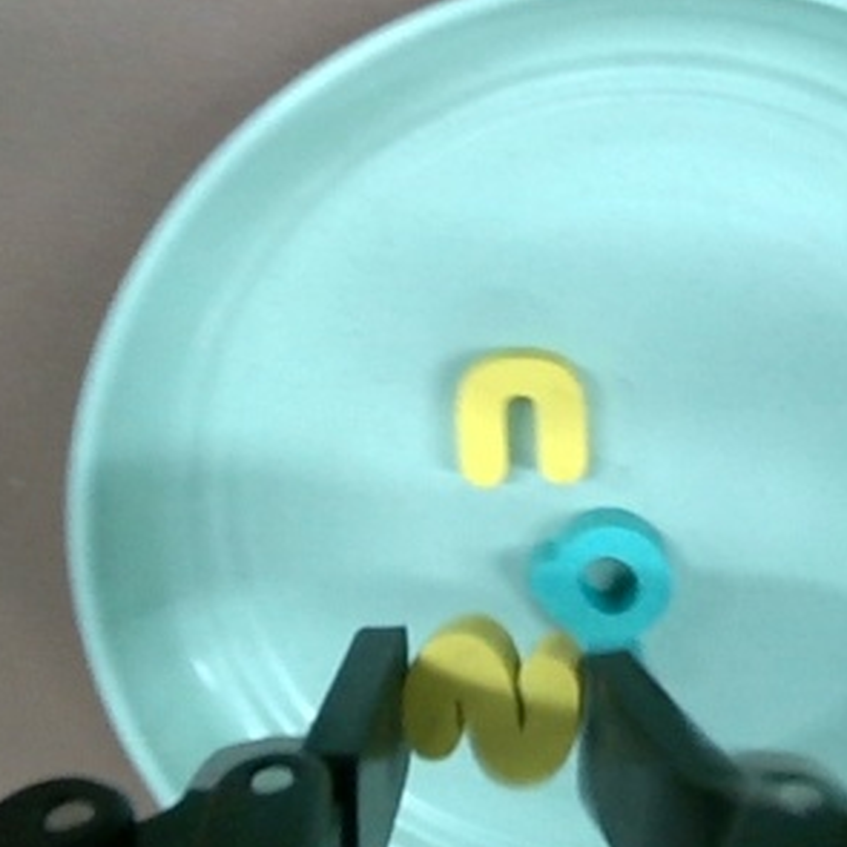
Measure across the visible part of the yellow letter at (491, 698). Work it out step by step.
Actual size ~ 2.4 cm
Edges: (409, 679), (577, 719)
Size in the image = sqrt((577 - 409)**2 + (719 - 679)**2) = 173 px
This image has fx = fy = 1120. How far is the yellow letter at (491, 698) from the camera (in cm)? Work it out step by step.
Depth = focal length * actual size / size in the image = 1120 * 2.4 / 173 = 15.5 cm
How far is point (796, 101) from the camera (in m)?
0.191
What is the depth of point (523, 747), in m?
0.146
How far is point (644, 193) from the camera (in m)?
0.198
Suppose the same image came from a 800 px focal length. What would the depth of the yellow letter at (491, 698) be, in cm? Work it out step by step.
Depth = focal length * actual size / size in the image = 800 * 2.4 / 173 = 11.1 cm
